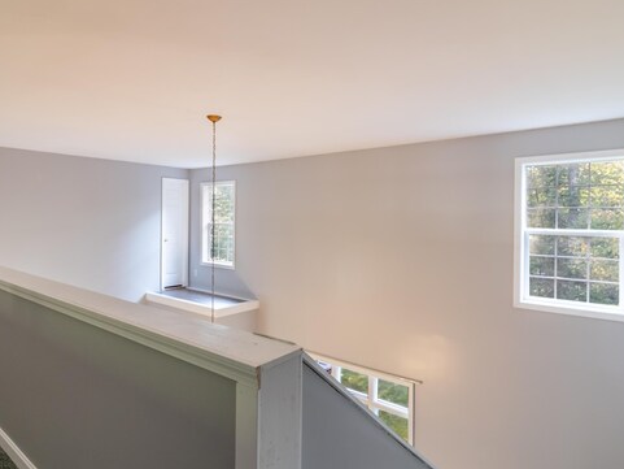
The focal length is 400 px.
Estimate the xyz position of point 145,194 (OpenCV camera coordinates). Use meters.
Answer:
(-2.68, -0.65, 6.29)

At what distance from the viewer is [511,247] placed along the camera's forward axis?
4067mm

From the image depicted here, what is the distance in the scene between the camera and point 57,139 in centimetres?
437

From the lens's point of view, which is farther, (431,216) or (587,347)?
(431,216)

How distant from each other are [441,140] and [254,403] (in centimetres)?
419

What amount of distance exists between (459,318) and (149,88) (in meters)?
3.67

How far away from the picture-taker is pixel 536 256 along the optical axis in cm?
404

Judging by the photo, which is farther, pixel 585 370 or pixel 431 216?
pixel 431 216

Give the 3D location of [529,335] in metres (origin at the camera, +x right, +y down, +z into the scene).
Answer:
(2.06, 0.97, 3.98)

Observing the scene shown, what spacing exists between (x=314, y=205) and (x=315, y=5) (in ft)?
12.6

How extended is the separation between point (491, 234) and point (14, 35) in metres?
4.10

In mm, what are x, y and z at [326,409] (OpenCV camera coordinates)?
(35, 459, 1042)

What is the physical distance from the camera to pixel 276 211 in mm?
5929

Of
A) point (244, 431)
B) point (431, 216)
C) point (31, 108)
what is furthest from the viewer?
point (431, 216)

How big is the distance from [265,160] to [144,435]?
204 inches

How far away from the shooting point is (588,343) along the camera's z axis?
12.2 feet

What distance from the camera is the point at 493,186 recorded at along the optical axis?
4.17 m

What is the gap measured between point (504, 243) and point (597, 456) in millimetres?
1986

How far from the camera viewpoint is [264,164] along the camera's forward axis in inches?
241

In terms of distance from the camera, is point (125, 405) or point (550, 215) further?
point (550, 215)

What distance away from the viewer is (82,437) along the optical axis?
138cm

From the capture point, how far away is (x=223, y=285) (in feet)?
21.4

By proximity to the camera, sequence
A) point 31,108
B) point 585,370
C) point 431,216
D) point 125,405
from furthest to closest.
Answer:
point 431,216
point 585,370
point 31,108
point 125,405
